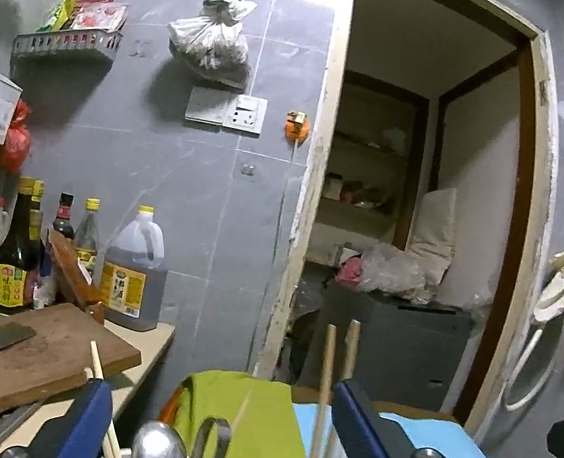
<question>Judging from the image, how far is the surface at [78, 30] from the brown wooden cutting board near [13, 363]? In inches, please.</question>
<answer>Approximately 27.7 inches</answer>
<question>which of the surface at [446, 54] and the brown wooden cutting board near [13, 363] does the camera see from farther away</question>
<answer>The surface at [446, 54]</answer>
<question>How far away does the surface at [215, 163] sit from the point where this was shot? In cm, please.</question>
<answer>Approximately 77.3 centimetres</answer>
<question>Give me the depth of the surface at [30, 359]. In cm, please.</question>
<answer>Approximately 35.5 centimetres</answer>
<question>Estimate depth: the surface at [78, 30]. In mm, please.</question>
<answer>Approximately 624 millimetres</answer>
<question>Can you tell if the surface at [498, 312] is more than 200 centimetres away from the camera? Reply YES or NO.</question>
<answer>NO</answer>
